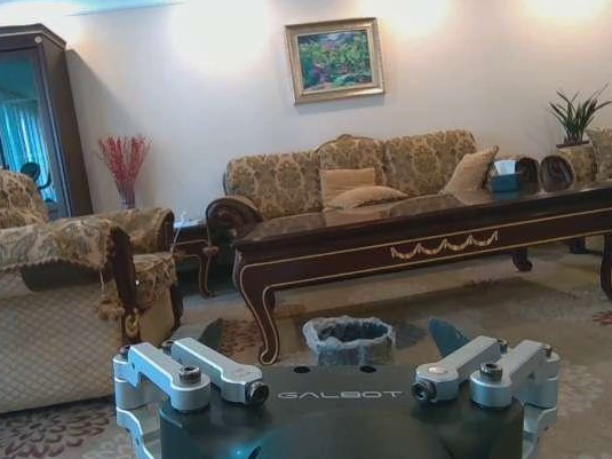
distance from camera to the table at pixel <437, 229> in feet? Number only. 6
distance from camera to the spot at pixel <279, 237> in feet? Number only. 6
distance from camera to the spot at pixel <62, 136> in feet? Number only. 11
distance from camera to the spot at pixel <166, 283> in feet? Number only. 7
distance from camera to the spot at pixel <45, 364> in feet? Number only. 5
distance from camera to the spot at pixel <589, 334> in feet? Number only. 5
